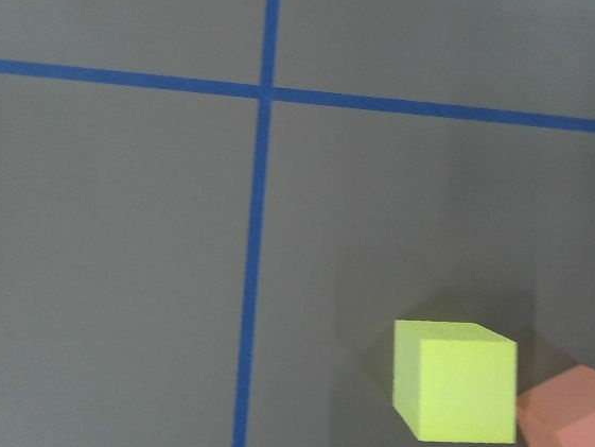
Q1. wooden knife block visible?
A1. no

Q2. Find a yellow block. Give the pixel, then the depth in centimeters.
A2. (454, 381), 30.0 centimeters

